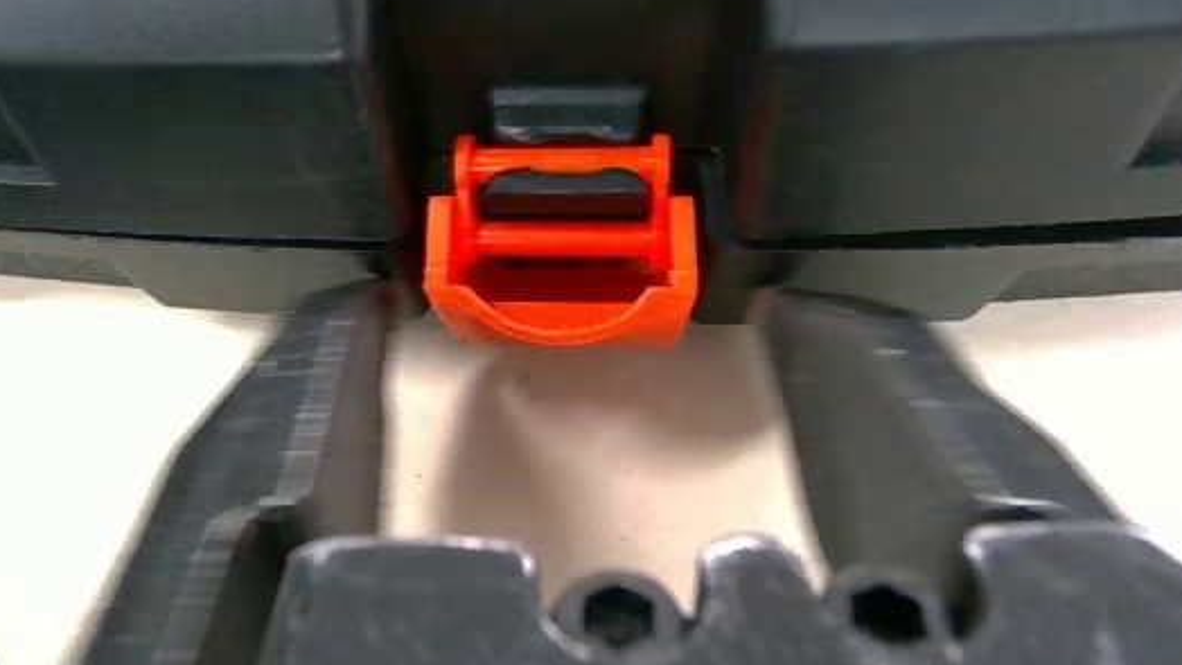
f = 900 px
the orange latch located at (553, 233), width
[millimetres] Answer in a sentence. The width across the orange latch located at (553, 233) works out to 27 mm.
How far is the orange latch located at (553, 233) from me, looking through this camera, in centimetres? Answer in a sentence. Along the camera's viewing axis, the orange latch located at (553, 233) is 9.1 cm out.
